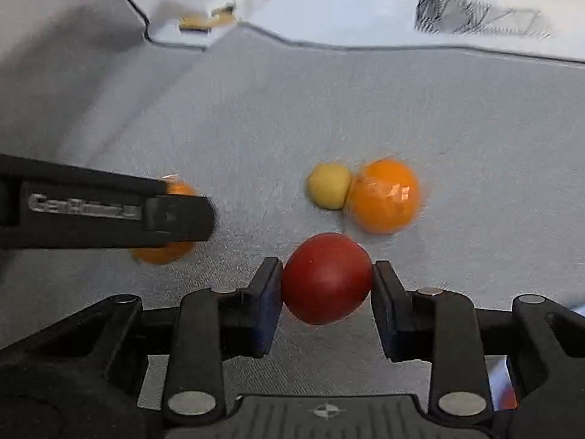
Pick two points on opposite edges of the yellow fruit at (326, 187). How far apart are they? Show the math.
Real size ≈ 2.7 cm
Opposite edges: (321, 208), (334, 162)
Apparent size = √((334 - 321)² + (208 - 162)²) = 48 px
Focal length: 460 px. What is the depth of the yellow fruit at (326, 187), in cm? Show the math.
Distance from the camera = focal length × real size / apparent size = 460 × 2.7 / 48 = 25.9 cm
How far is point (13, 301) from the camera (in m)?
0.229
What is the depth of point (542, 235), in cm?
23.3
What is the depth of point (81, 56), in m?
0.311
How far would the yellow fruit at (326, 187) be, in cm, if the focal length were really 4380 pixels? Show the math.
Distance from the camera = focal length × real size / apparent size = 4380 × 2.7 / 48 = 246.4 cm
